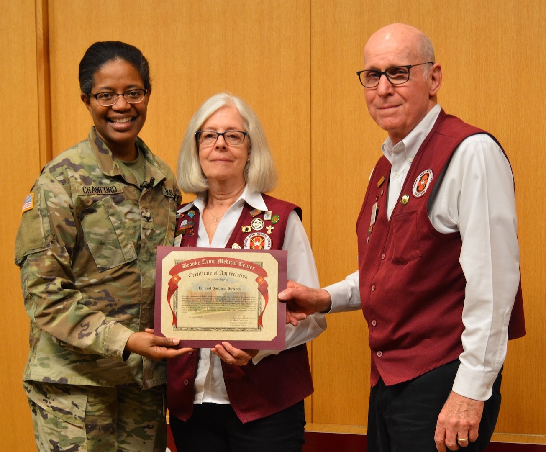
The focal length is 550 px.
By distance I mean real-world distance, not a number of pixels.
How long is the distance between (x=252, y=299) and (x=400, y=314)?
17.5 inches

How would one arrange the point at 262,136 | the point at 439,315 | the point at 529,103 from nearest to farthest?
the point at 439,315, the point at 262,136, the point at 529,103

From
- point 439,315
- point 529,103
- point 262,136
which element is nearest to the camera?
point 439,315

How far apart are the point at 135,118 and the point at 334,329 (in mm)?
1762

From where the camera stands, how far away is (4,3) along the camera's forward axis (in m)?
3.27

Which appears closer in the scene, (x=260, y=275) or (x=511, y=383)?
(x=260, y=275)

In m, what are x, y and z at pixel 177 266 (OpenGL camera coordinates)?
(-0.29, -0.12, -1.68)

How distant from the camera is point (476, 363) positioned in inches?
55.2

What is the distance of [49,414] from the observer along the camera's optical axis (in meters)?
1.73

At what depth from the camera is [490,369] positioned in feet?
4.61

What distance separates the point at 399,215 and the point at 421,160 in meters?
0.17

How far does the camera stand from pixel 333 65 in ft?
9.91

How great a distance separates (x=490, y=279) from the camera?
140 cm

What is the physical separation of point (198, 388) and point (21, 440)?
216 centimetres

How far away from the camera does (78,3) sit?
3264mm

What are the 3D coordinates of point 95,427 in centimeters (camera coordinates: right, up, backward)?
(-56, -63, -173)

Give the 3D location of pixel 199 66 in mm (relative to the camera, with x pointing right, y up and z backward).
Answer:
(-420, 913, -3180)

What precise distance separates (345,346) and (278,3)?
76.3 inches

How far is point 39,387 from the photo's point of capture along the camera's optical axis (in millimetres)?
1752

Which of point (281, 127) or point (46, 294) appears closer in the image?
point (46, 294)

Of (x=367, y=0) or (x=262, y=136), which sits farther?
(x=367, y=0)

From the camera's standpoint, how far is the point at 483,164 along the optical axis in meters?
1.42

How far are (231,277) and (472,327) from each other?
699 mm
